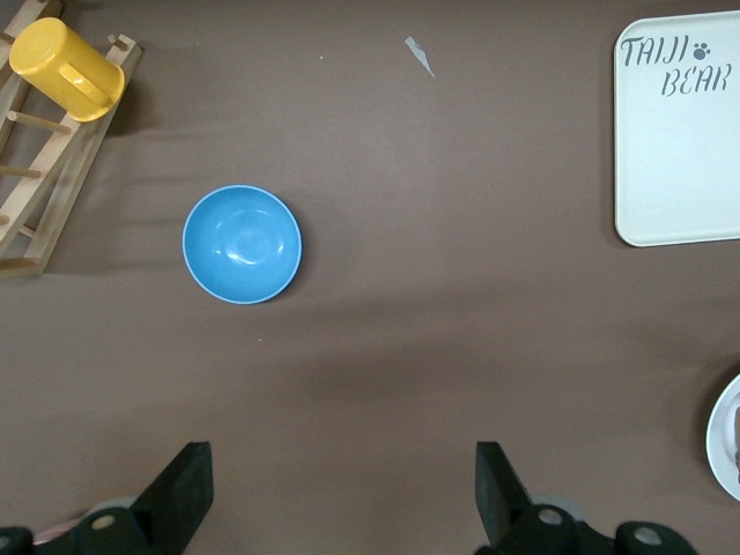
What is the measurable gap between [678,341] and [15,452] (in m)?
0.886

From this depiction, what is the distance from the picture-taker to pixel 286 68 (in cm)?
52.5

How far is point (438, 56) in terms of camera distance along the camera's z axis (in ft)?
1.723

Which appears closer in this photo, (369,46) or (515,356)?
(369,46)

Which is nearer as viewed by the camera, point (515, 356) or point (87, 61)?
point (87, 61)

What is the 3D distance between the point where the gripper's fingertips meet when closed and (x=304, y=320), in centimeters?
41.2

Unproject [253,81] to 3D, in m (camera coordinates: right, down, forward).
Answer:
(-0.142, -0.238, 0.527)

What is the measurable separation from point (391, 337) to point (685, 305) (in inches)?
14.98

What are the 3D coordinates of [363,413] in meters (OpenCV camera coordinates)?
(-0.013, 0.172, 0.588)

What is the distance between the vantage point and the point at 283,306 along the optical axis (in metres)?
0.566

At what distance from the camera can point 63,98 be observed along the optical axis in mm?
446

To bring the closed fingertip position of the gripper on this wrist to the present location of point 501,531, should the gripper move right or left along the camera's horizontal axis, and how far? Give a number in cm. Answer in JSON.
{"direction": "right", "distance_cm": 4.4}

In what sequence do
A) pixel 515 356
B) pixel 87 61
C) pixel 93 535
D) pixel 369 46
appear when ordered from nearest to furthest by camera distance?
pixel 93 535 < pixel 87 61 < pixel 369 46 < pixel 515 356

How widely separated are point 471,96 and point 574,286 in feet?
0.877

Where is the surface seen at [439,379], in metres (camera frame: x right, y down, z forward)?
(0.086, 0.126, 0.582)

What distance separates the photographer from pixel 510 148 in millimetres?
541

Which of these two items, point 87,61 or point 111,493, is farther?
point 111,493

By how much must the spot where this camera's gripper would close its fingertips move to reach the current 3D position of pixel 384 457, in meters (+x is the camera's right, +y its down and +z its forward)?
(0.024, 0.171, 0.433)

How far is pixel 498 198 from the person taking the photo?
0.549 metres

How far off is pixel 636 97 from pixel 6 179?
2.524 feet

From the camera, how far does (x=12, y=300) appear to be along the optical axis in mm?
562

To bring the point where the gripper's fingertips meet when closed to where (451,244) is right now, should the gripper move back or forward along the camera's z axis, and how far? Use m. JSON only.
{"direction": "forward", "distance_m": 0.393}

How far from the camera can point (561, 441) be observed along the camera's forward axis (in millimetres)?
596

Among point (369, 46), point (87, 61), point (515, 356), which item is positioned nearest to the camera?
point (87, 61)

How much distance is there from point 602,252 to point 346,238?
1.059 ft

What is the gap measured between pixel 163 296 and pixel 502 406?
0.459 meters

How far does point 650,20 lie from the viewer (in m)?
0.519
